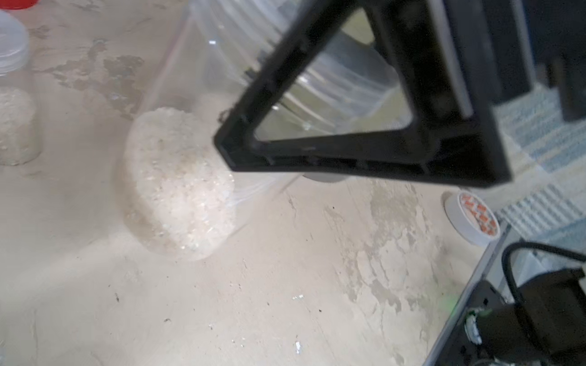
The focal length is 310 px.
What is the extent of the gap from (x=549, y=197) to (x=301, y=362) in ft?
1.971

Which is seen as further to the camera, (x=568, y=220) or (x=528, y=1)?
(x=568, y=220)

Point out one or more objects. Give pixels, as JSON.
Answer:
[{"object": "large clear jar", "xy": [203, 131]}]

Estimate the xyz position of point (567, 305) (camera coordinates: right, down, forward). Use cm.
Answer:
(26.1, 11.5, 36.5)

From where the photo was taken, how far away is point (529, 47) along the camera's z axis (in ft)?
0.260

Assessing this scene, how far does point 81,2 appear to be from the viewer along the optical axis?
36.5 cm

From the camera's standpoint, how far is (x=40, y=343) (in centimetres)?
19.0

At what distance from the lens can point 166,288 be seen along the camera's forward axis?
0.260 m

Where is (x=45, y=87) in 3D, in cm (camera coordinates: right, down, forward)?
(-26.4, -9.7, 28.3)

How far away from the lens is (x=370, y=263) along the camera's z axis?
0.423m

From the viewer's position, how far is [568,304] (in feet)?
1.196

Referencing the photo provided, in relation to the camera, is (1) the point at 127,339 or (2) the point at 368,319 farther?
(2) the point at 368,319

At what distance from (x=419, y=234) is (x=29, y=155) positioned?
0.512m

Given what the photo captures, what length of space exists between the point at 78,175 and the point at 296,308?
10.08 inches

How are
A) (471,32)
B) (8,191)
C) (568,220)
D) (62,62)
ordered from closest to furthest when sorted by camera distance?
1. (471,32)
2. (8,191)
3. (62,62)
4. (568,220)

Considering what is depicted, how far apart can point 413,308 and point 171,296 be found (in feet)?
1.023

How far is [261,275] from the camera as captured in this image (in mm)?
322

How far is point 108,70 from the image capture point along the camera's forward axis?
33.7 cm
